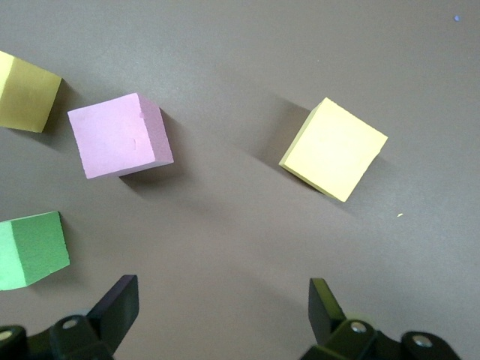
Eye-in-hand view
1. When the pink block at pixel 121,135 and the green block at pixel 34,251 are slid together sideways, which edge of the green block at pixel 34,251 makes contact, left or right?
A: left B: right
B
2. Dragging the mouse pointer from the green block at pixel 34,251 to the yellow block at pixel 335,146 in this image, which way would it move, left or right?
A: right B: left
A
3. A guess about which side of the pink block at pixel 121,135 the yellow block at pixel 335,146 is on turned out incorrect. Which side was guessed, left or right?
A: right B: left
B
